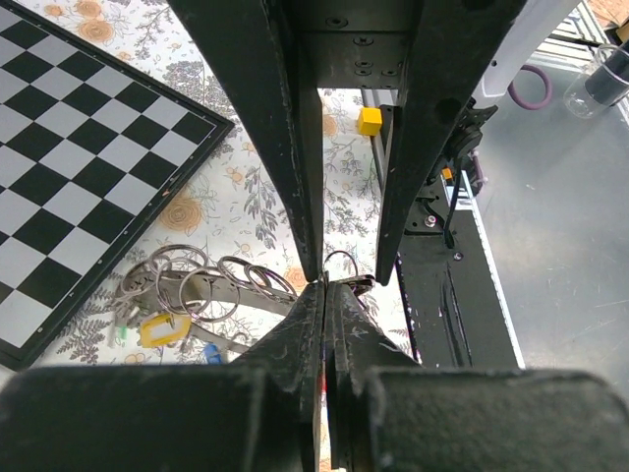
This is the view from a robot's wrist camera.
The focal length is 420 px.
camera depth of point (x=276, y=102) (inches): 4
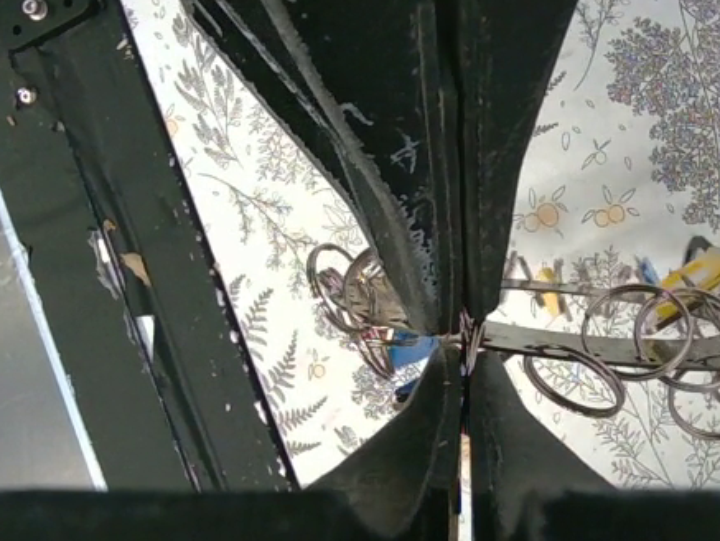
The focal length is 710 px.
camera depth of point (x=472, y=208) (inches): 4
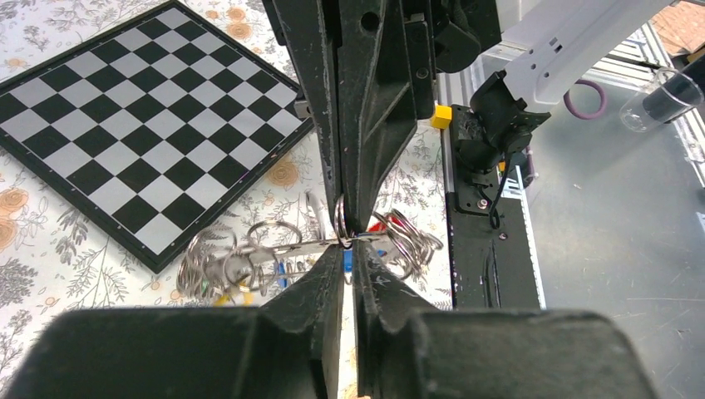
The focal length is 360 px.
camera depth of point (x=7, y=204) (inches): 15
